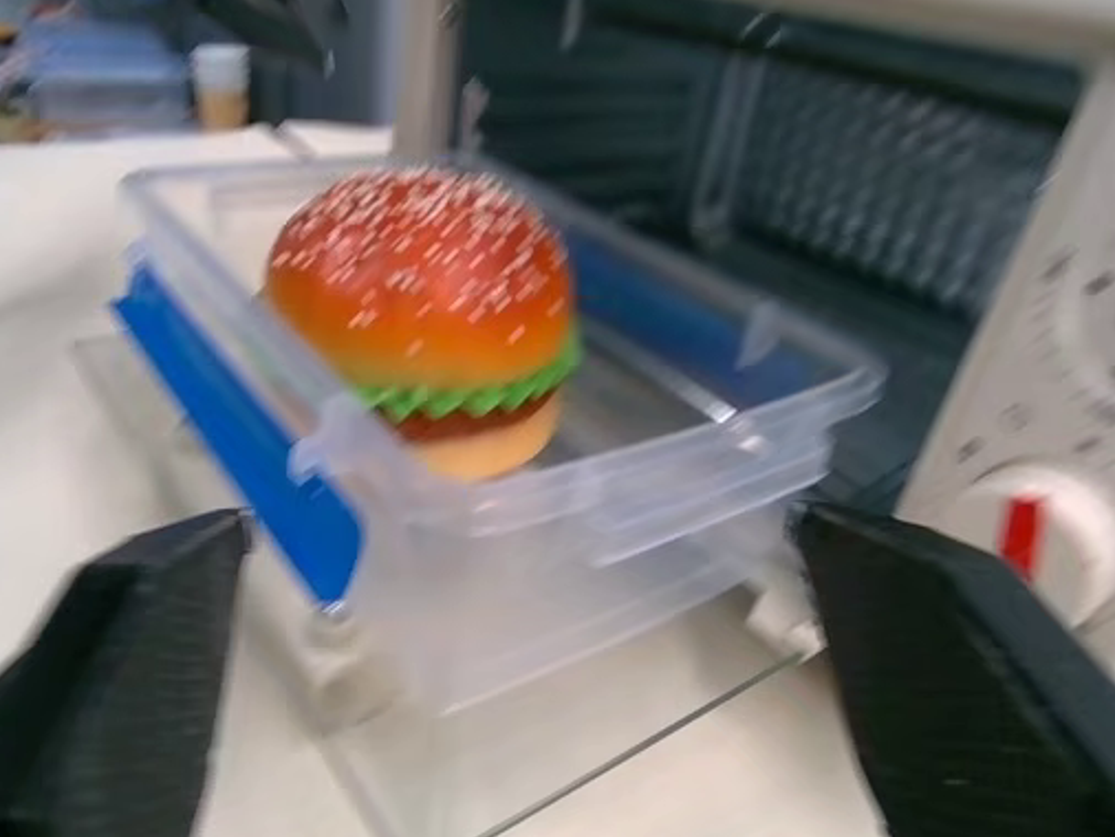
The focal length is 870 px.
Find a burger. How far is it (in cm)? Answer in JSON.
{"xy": [421, 278], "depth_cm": 23.3}
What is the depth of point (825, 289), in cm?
43.4
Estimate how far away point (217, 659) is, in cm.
8.9
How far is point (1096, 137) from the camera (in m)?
0.18
